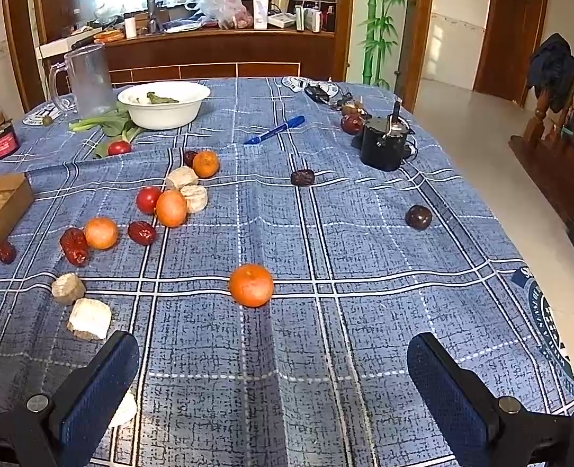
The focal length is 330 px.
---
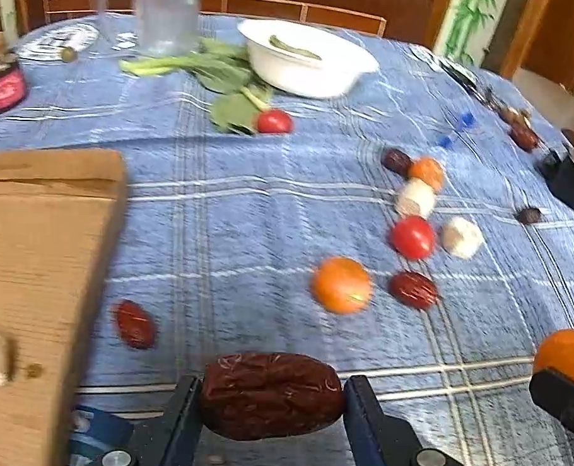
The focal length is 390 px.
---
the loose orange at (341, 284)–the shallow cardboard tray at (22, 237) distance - 22 cm.
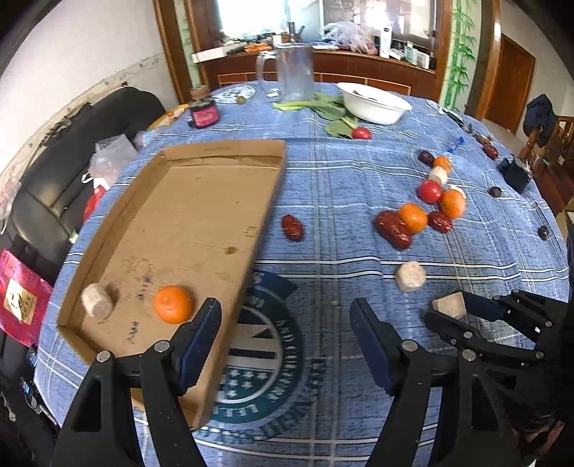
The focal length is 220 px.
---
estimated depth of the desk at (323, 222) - 23 cm.
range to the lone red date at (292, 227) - 21 cm.
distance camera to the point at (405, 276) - 17 cm.
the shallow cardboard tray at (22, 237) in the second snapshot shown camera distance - 22 cm.
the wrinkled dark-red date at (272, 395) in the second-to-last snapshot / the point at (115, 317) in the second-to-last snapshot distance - 12 cm.
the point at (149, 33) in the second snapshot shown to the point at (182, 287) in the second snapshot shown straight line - 33 cm.
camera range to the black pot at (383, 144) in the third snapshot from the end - 36 cm.
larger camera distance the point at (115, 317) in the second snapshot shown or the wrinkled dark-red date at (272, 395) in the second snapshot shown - The point at (115, 317) in the second snapshot shown.
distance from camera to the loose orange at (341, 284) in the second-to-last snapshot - 21 cm.
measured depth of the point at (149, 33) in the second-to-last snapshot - 39 cm.
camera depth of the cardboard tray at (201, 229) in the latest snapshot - 23 cm.
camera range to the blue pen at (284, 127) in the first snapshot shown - 48 cm.
